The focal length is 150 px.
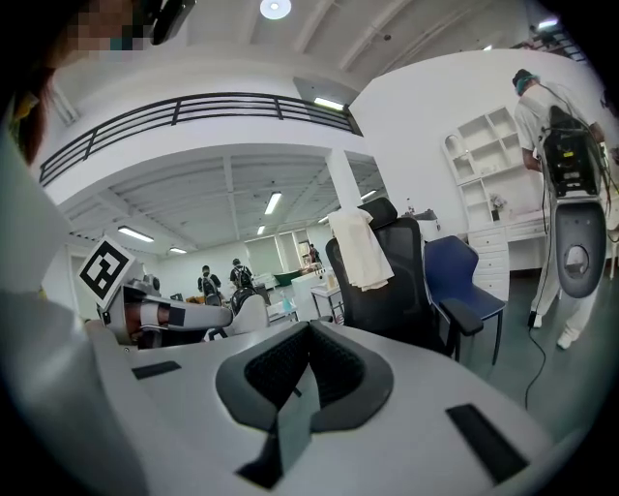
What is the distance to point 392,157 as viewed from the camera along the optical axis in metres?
1.99

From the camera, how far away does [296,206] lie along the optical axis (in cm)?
440.1

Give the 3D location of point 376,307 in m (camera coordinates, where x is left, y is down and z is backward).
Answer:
(-0.347, 0.307, -0.687)

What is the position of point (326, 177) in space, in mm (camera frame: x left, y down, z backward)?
(-347, -1483, -2868)

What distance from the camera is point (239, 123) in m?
1.31

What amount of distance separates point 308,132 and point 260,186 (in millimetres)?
1528

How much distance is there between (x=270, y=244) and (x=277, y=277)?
1.42 m

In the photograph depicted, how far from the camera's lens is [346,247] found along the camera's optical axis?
741mm

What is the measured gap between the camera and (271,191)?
3120 mm

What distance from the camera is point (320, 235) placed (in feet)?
18.85

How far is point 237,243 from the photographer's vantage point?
18.185 feet

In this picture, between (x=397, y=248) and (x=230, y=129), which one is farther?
(x=230, y=129)

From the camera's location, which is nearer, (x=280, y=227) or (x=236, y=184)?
(x=236, y=184)

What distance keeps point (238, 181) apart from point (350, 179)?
6.442ft

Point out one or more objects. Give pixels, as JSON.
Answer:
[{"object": "white machine", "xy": [573, 224]}, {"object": "blue armchair", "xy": [462, 282]}]

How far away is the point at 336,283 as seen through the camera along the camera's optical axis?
1.67 meters

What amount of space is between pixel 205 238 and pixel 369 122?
5.97 meters

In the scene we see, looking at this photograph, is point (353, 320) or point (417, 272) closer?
point (417, 272)
